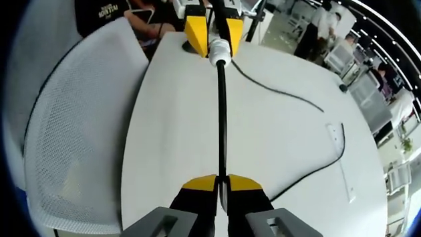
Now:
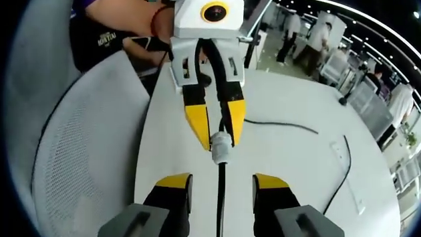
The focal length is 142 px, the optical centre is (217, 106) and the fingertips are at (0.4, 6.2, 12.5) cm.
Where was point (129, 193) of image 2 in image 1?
[120, 154]
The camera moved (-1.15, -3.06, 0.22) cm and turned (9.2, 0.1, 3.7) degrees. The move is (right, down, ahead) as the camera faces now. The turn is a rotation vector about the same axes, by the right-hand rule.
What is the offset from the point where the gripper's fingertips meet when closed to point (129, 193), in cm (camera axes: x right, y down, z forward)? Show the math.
Same point in image 1: (120, 154)
Lens distortion: too large to triangulate
Depth by eye ≈ 20.8 cm
Right of the camera ≈ -17.7 cm
Down from the camera ≈ 17.6 cm
From the fingertips = (right, down, depth) − fingertips = (-17.7, 17.6, 20.8) − (0.4, 6.2, 12.5) = (-18.1, 11.4, 8.3) cm
Is that point where the fingertips would close? no
